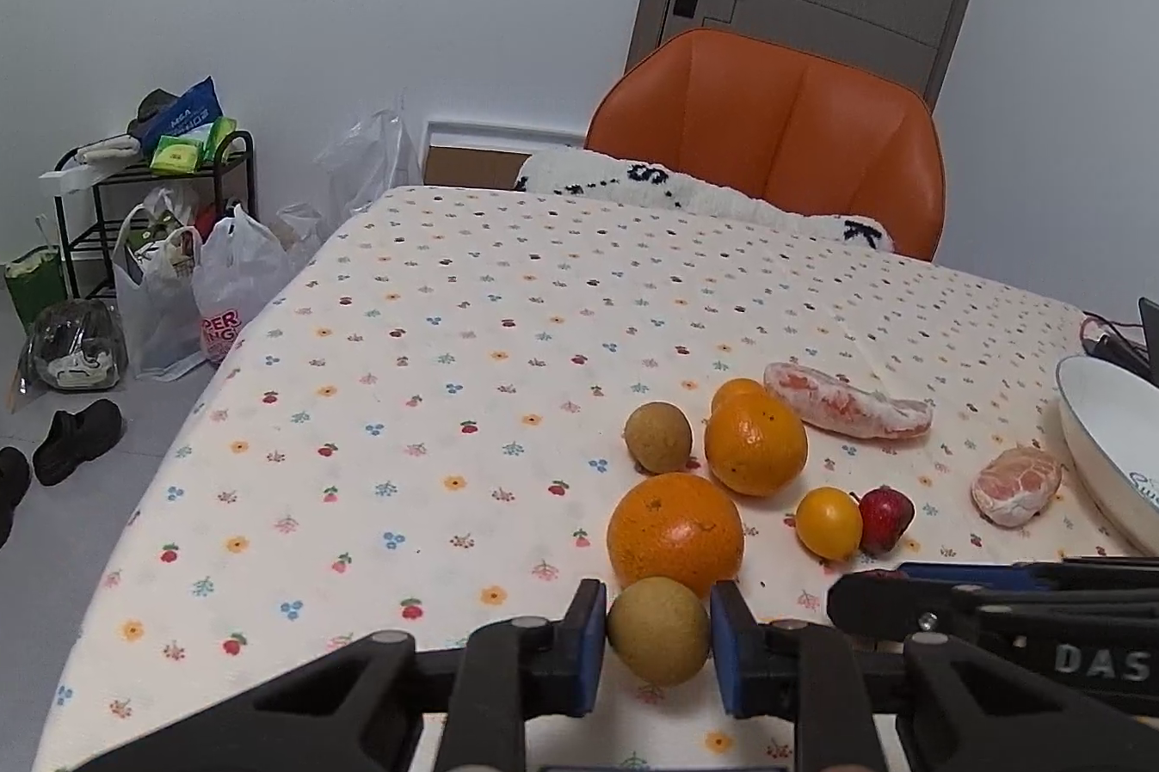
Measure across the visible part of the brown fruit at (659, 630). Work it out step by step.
Real size ≈ 2.7 cm
Edge pixels: (659, 577), (659, 688)
Size in the image = 688 − 577 = 111 px
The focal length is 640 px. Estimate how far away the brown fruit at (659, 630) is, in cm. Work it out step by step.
Depth = focal length × real size ÷ size in the image = 640 × 2.7 ÷ 111 = 15.6 cm
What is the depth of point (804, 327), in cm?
38.2
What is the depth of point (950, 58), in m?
1.479
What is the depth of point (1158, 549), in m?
0.254
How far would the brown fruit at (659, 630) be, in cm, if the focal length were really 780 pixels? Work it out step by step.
Depth = focal length × real size ÷ size in the image = 780 × 2.7 ÷ 111 = 19.0 cm
